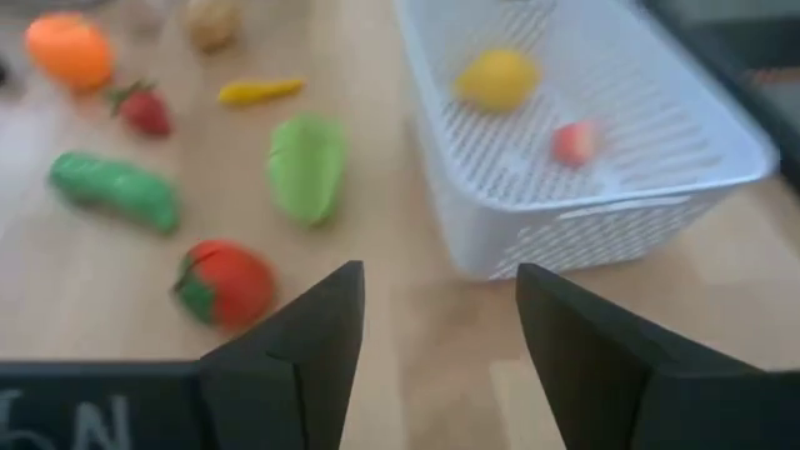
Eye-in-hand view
Reading the objects left to right like words in a sentence, does the yellow toy fruit near (x=501, y=76) come before or after the strawberry near (x=140, y=106)?
after
If the camera swivels sideways, in which direction, right or left, is the strawberry near (x=140, y=106) lost before it is ever centred?
right
